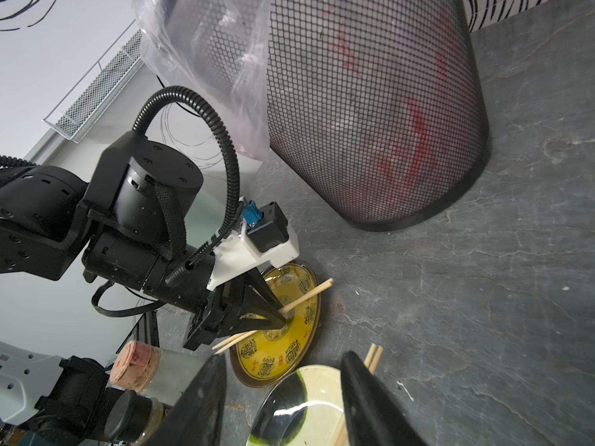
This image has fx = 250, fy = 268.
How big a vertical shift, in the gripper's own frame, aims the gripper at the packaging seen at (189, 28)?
5 inches up
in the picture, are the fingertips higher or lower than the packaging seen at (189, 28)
Lower
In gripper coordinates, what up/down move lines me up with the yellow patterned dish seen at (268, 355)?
7 inches down
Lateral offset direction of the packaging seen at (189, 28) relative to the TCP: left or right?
Left
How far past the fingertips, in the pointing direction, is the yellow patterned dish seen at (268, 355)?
About 5 inches
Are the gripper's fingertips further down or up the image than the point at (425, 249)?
Down
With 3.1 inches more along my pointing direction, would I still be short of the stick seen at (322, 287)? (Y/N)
Y
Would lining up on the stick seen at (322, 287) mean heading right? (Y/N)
Y
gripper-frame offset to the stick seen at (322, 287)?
2 inches right, 4 inches down, 6 inches forward
